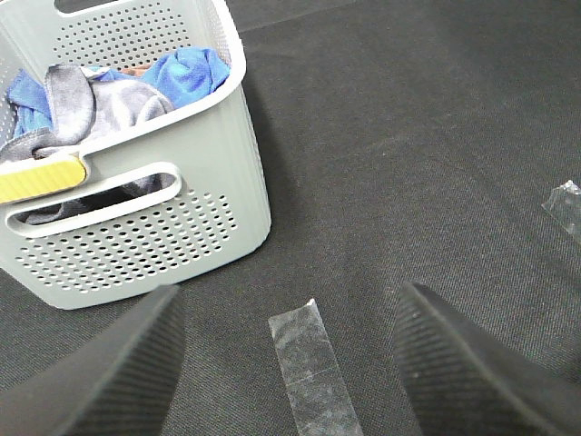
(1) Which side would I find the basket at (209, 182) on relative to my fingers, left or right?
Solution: Left.
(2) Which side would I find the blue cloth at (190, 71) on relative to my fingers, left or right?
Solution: Left.
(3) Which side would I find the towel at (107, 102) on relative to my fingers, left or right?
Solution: Left.
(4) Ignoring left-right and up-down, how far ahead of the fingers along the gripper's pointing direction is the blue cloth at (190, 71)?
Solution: Approx. 42.7 centimeters.
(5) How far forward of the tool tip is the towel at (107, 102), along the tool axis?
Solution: Approx. 40.4 centimeters.
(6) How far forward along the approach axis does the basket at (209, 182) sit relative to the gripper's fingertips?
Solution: Approx. 22.7 centimeters.
